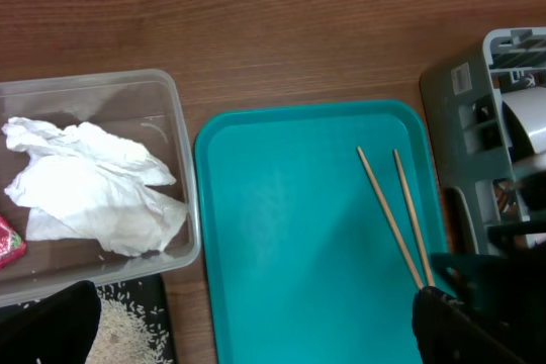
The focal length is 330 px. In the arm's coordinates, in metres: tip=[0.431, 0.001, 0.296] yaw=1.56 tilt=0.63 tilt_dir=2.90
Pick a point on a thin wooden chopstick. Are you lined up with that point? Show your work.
Thin wooden chopstick: at (363, 158)
Spot straight below the gripper: (214, 249)
Gap right in the picture ≈ 0.193 m
Gap up in the picture ≈ 0.118 m
Picture right, in the arm's axes = (cos(yaw), sin(yaw)) = (cos(1.56), sin(1.56)) = (0.011, 1.000)
Picture up, in the arm's axes = (-sin(yaw), cos(yaw)) = (-1.000, 0.011)
Move = gap right * picture right + gap up * picture up = 0.193 * (0.011, 1.000) + 0.118 * (-1.000, 0.011) = (-0.116, 0.194) m
Goal = tip + move = (0.431, 0.001) + (-0.116, 0.194) = (0.315, 0.195) m
Length of the move = sqrt((-0.116)^2 + 0.194^2) = 0.226 m
Lined up (within 0.02 m)? 0.226 >= 0.02, so no
